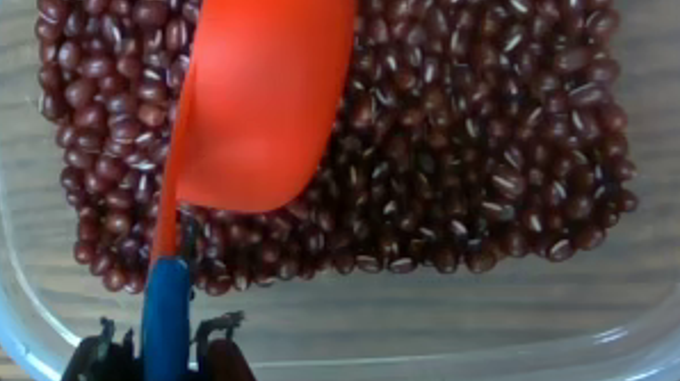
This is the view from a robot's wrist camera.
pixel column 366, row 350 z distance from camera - 23 centimetres.
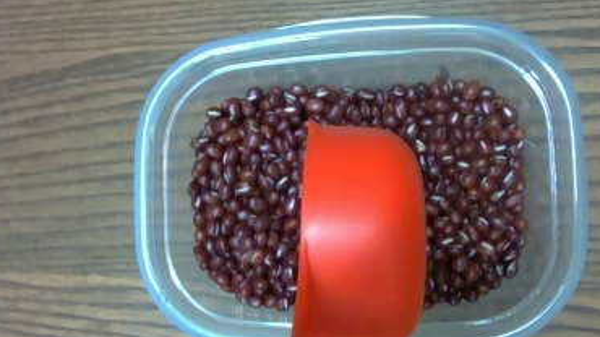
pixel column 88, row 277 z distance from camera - 28 centimetres.
